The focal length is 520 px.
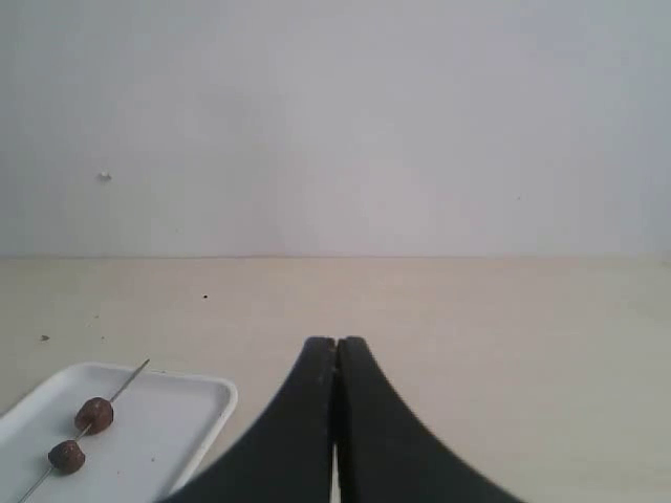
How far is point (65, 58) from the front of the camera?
0.647m

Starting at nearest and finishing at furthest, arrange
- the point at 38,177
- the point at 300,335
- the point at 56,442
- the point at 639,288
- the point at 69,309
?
the point at 56,442, the point at 300,335, the point at 639,288, the point at 69,309, the point at 38,177

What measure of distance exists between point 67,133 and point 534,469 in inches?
26.08

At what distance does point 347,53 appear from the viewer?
59.5 cm

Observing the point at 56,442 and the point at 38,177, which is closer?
the point at 56,442

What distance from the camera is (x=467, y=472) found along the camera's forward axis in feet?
0.223

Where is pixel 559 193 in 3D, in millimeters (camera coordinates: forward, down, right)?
(633, -47, 275)

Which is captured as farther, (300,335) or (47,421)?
(300,335)

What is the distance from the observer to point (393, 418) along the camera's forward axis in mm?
82

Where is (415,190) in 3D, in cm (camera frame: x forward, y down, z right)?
(65.8, -5.3, 10.4)

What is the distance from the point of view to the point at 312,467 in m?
0.068

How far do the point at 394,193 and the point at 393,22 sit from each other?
203 mm

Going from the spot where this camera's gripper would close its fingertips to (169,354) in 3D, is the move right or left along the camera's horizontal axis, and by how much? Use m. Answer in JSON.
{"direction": "left", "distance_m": 0.168}

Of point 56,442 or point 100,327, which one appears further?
point 100,327

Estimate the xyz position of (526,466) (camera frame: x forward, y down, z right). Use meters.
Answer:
(0.372, 0.168, 0.138)

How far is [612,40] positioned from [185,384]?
21.88 inches

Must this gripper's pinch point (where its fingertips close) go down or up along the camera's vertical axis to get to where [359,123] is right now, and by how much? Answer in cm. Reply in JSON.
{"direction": "up", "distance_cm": 16.4}

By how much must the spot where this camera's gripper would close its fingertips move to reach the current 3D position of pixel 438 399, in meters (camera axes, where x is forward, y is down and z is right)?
(0.322, 0.112, 0.090)

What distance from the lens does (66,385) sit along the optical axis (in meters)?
0.495

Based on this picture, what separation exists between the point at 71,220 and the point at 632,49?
74.5 cm

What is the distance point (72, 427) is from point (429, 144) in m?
0.471

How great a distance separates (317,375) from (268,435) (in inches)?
0.80

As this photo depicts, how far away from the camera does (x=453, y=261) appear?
680 millimetres

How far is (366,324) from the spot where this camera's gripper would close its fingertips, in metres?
0.443

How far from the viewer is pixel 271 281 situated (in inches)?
26.28

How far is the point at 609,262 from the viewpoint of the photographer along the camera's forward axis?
0.652m

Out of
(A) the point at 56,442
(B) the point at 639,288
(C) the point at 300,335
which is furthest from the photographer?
(B) the point at 639,288
